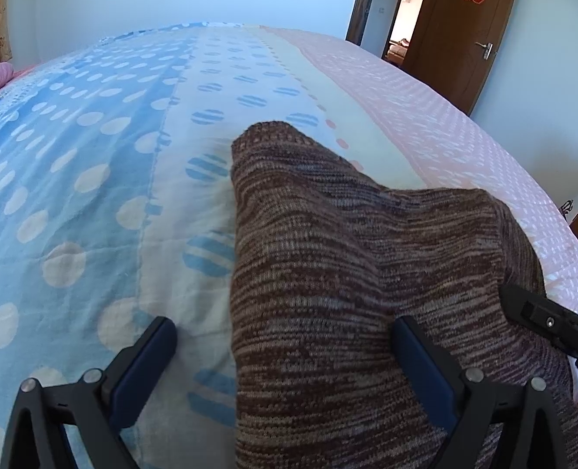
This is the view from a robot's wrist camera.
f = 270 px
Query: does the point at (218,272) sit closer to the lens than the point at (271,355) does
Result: No
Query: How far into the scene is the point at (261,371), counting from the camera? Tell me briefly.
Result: From the viewpoint of this photo, the point at (261,371) is 70mm away.
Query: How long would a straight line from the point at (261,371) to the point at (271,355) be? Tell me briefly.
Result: Measured point to point, the point at (261,371) and the point at (271,355) are 6mm apart.
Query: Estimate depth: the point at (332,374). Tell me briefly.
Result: The point at (332,374) lies at roughly 73mm from the camera.
